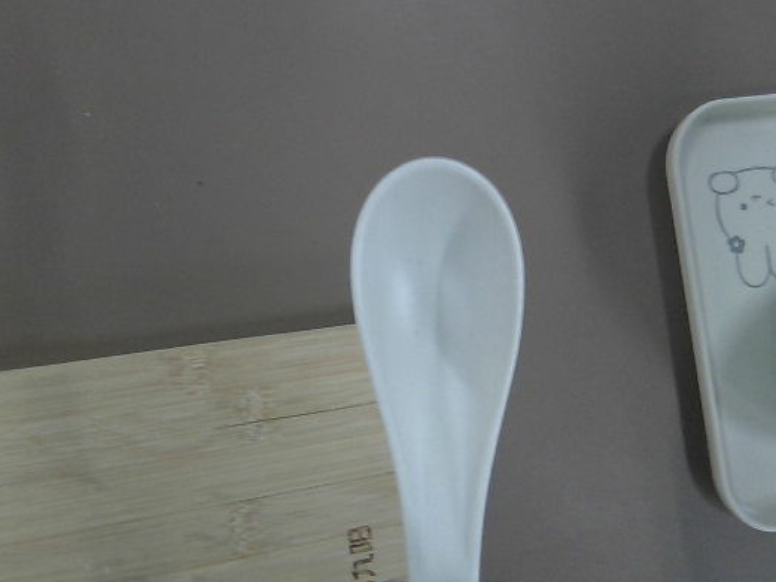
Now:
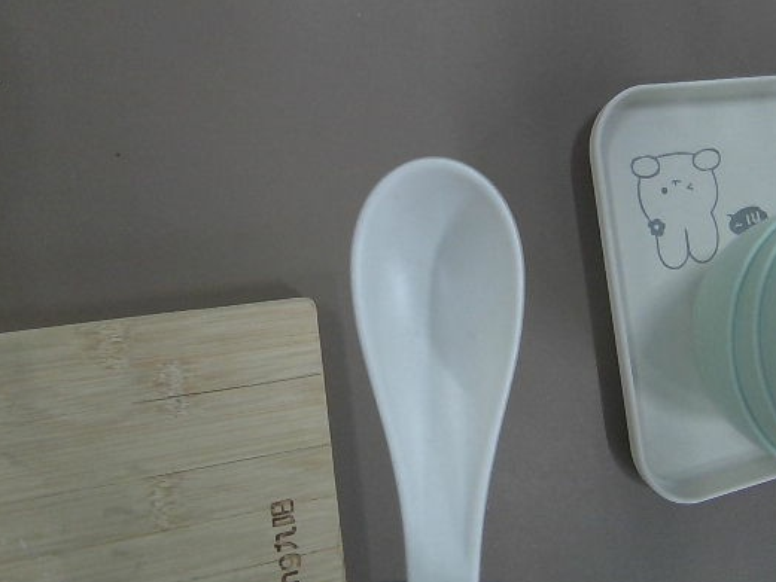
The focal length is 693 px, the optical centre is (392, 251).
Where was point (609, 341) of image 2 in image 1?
[689, 363]
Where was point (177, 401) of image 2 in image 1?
[257, 426]
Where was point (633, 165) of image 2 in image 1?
[711, 181]
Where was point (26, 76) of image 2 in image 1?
[107, 105]
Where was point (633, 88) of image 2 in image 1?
[710, 103]
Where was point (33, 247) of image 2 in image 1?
[115, 273]
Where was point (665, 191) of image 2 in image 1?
[744, 207]
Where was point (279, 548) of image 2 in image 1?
[356, 576]
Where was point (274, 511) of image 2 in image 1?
[352, 537]
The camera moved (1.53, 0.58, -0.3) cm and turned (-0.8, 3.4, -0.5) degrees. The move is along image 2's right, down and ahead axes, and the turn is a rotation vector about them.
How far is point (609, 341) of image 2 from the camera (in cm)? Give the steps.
Match in image 1: (689, 363)
Lens distortion: small
With the camera's turn undone = (689, 363) rotated by (0.8, -3.4, 0.5) degrees = (640, 353)
Parallax in x = 640 − 609 = 31 px
Pixels from centre = 640 − 392 = 248 px
Depth = (focal length × move right − pixels from centre × move ahead) ÷ parallax = (693 × 1.53 − 248 × (-0.3)) ÷ 31 = (1060.29 − (-74.4)) ÷ 31 = 1134.69 ÷ 31 = 36.6 cm
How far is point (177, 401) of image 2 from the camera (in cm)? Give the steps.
Match in image 1: (257, 426)
Lens distortion: small
With the camera's turn undone = (257, 426) rotated by (0.8, -3.4, 0.5) degrees = (213, 417)
Parallax in x = 213 − 177 = 36 px
Pixels from centre = 213 − 392 = -179 px
Depth = (focal length × move right − pixels from centre × move ahead) ÷ parallax = (693 × 1.53 − (-179) × (-0.3)) ÷ 36 = (1060.29 − 53.7) ÷ 36 = 1006.59 ÷ 36 = 28.0 cm
